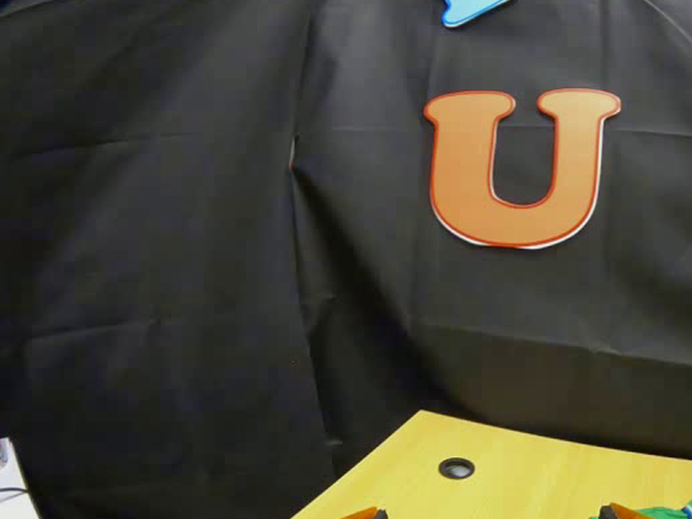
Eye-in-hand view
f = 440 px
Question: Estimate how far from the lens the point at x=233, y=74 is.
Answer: The point at x=233, y=74 is at a depth of 687 mm.

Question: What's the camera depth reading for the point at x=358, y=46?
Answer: Seen from the camera, the point at x=358, y=46 lies at a depth of 707 mm.

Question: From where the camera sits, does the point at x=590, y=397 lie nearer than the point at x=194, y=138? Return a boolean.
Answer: True

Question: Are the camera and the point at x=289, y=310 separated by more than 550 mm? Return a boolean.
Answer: True

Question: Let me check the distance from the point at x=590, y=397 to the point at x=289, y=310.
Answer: In the real scene, the point at x=590, y=397 and the point at x=289, y=310 are separated by 511 mm, point to point.

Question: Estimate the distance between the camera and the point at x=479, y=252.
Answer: From the lens, the point at x=479, y=252 is about 589 mm away.

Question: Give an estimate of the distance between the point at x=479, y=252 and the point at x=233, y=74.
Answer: Going straight from the point at x=479, y=252 to the point at x=233, y=74 covers 560 mm.

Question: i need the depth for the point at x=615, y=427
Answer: In camera coordinates, the point at x=615, y=427 has a depth of 482 mm.

